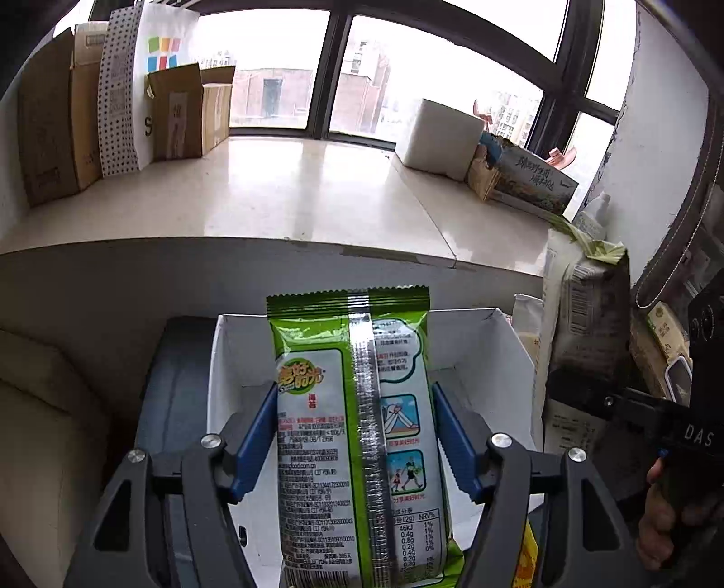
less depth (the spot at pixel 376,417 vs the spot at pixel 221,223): spot at pixel 376,417
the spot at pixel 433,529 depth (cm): 8
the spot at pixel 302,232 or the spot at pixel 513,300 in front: spot at pixel 302,232
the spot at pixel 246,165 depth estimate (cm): 43
